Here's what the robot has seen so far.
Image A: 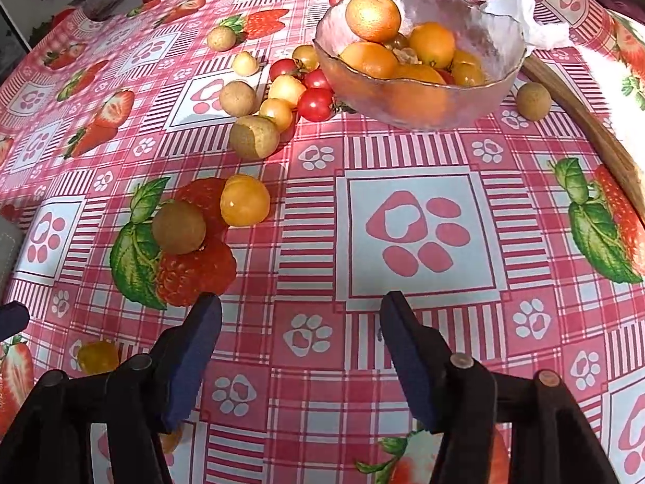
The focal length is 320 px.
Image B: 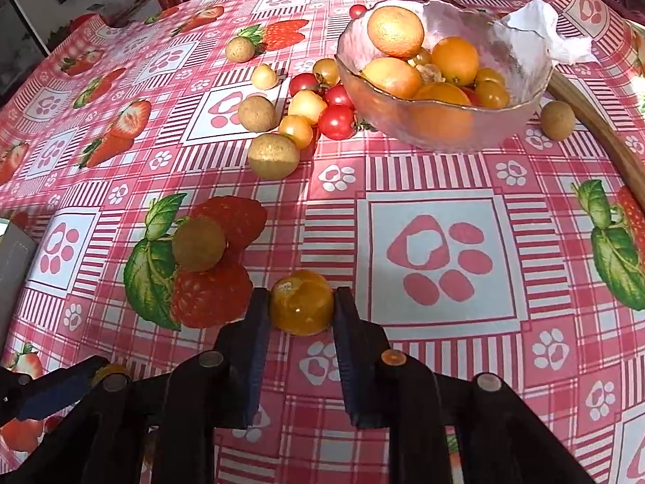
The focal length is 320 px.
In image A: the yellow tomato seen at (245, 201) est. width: 2.4 centimeters
